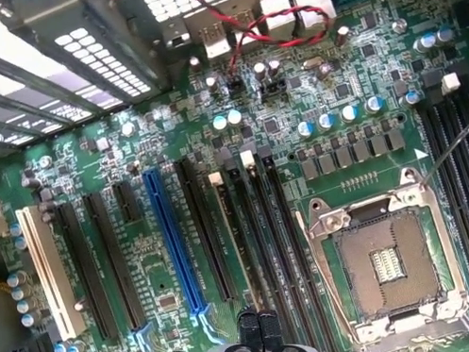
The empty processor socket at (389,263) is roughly 4.9 cm across.
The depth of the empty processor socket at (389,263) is 21.9 cm.
